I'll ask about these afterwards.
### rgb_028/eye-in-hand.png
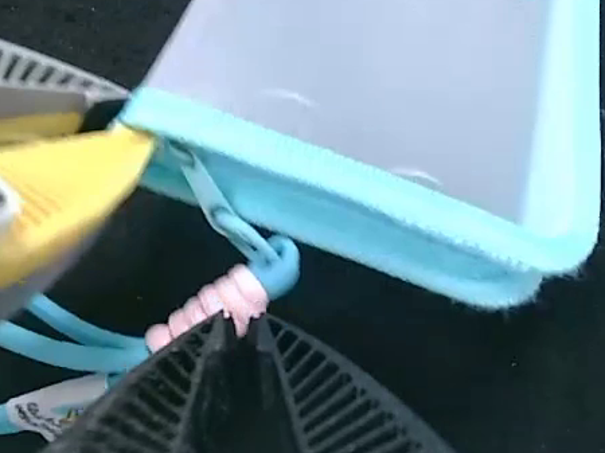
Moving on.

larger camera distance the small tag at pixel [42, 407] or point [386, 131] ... point [386, 131]
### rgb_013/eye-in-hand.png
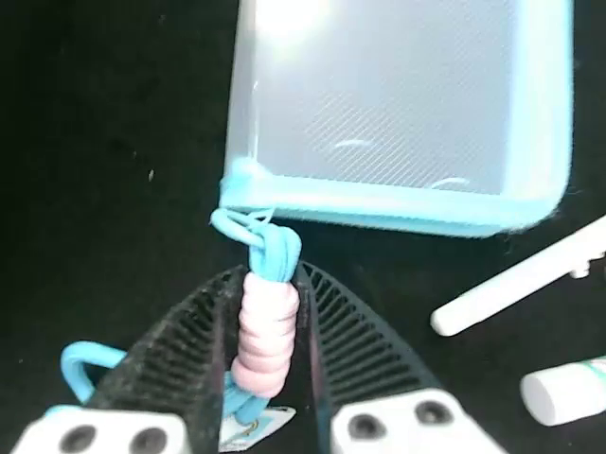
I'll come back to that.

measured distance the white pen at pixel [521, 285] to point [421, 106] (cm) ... 8.4
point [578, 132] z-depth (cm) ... 19.3
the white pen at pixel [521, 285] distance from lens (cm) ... 17.7
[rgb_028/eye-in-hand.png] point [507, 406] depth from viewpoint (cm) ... 19.3
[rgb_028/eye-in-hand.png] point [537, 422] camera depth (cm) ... 19.2
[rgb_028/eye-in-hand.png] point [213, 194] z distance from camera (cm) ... 15.7
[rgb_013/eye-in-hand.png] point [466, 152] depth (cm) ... 18.1
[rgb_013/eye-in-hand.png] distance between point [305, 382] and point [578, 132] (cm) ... 16.3
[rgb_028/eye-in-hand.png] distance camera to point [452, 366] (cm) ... 19.6
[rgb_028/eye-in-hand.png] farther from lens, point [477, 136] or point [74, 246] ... point [477, 136]
